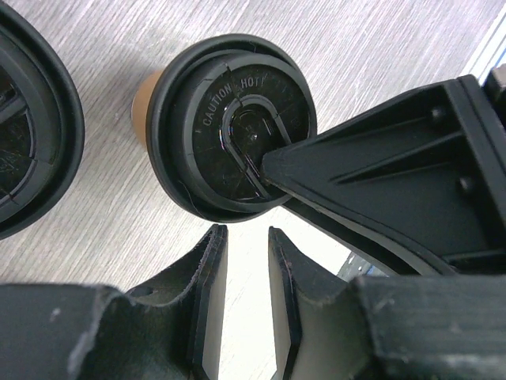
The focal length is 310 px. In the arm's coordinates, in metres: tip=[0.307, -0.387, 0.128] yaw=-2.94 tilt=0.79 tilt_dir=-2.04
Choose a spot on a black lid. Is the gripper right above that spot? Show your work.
Black lid: pixel (231, 102)
Going straight down, the gripper lands at: (236, 222)
Offset right in the picture ≈ -0.005 m
Offset up in the picture ≈ 0.058 m
Picture right, in the arm's axes = (cos(yaw), sin(yaw)) = (cos(-2.94), sin(-2.94)) = (-0.980, -0.200)
Picture up, in the arm's axes = (-sin(yaw), cos(yaw)) = (0.200, -0.980)
Move = offset right * picture right + offset up * picture up = -0.005 * (-0.980, -0.200) + 0.058 * (0.200, -0.980) = (0.017, -0.056) m
Goal = tip + move = (0.307, -0.387) + (0.017, -0.056) = (0.324, -0.443) m
Length of the move = sqrt(0.017^2 + (-0.056)^2) = 0.059 m
Lined up (within 0.02 m)? 0.059 >= 0.02, so no
